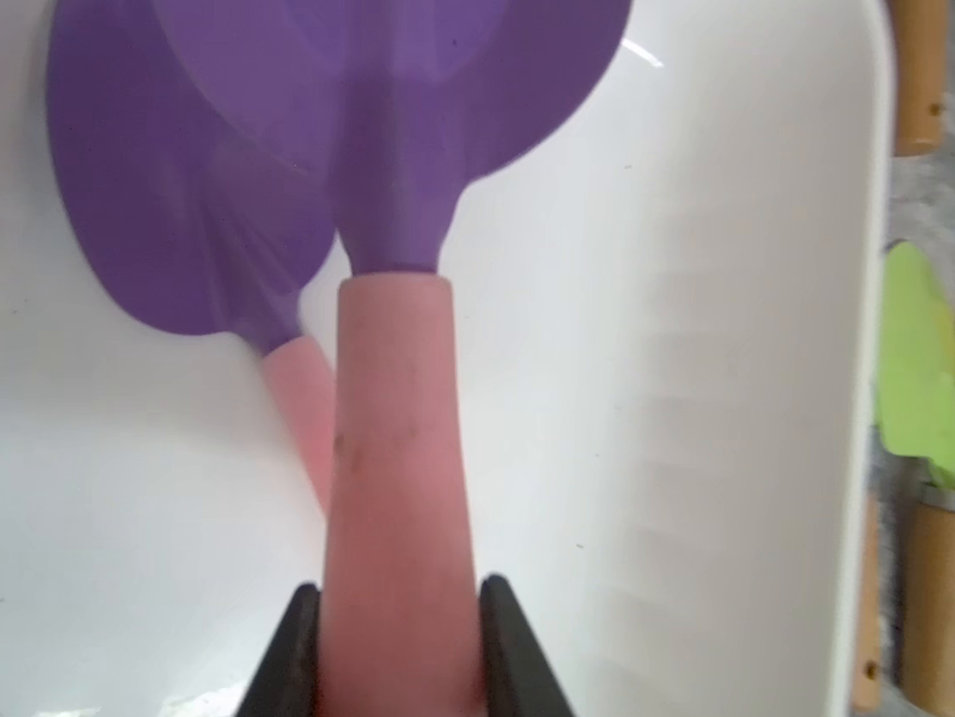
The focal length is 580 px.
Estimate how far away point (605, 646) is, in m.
0.20
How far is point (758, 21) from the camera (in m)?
0.20
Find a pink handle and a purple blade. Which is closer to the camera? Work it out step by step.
Pink handle: at (401, 664), depth ≈ 7.0 cm
Purple blade: at (201, 227), depth ≈ 16.2 cm
Compare the depths: 7.0 < 16.2
Closer to the camera: pink handle
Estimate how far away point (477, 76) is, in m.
0.10
